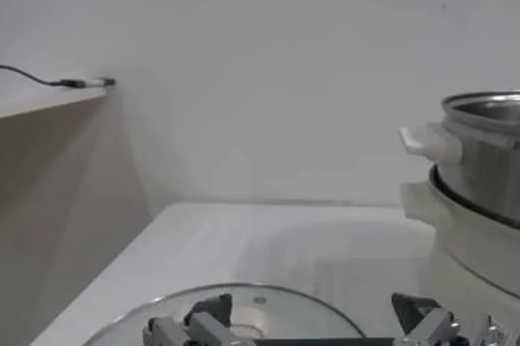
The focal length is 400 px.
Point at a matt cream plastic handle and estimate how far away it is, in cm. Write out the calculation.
Location: (428, 141)
Edge pixels: (404, 144), (460, 144)
Span in the image = 460 - 404 = 56 px
Real span ≈ 4.5 cm
Depth = focal length · real span / span in the image = 400 · 4.5 / 56 = 32.1 cm
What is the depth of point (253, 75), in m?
0.660
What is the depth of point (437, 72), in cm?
63.2
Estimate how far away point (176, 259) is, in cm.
54.9
